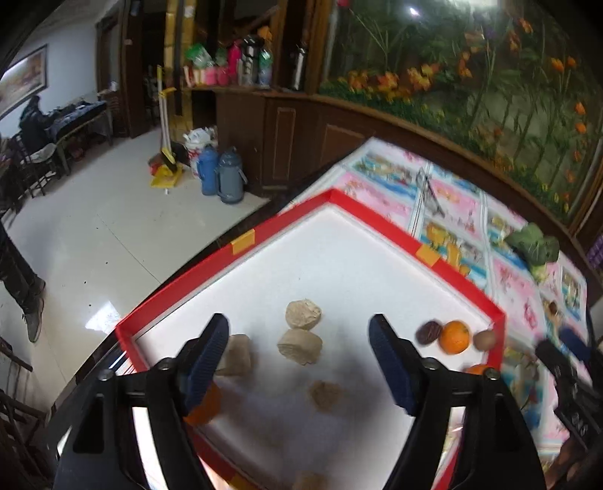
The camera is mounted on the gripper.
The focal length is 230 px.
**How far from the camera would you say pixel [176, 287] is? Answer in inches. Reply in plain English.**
The camera is separated from pixel [176, 287] by 5.8 in.

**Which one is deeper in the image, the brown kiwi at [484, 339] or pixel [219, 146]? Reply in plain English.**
Of pixel [219, 146] and the brown kiwi at [484, 339], the more distant from the viewpoint is pixel [219, 146].

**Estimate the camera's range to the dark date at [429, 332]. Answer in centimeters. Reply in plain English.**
The z-distance from the camera to the dark date at [429, 332] is 16.3 cm.

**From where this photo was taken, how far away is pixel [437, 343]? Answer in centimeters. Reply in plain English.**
The z-distance from the camera to pixel [437, 343] is 16.9 cm.

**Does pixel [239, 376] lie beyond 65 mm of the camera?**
Yep

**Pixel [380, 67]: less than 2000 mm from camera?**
Yep

